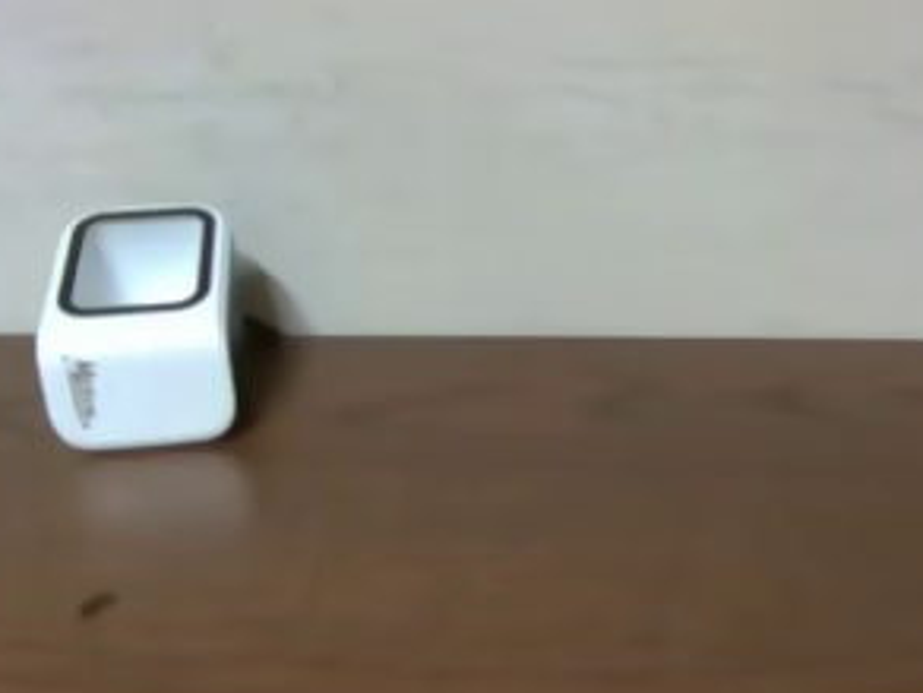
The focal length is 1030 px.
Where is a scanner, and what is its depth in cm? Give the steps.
Position in the image: (140, 327)
Opposite edges: (38, 331), (231, 327)
Size in the image = √((231 − 38)² + (331 − 327)²) = 193 px
Actual size ≈ 8.9 cm
Distance from the camera = focal length × actual size ÷ size in the image = 1030 × 8.9 ÷ 193 = 47.5 cm
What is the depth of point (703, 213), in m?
0.576
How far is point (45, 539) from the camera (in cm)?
43.8
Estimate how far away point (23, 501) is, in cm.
46.4
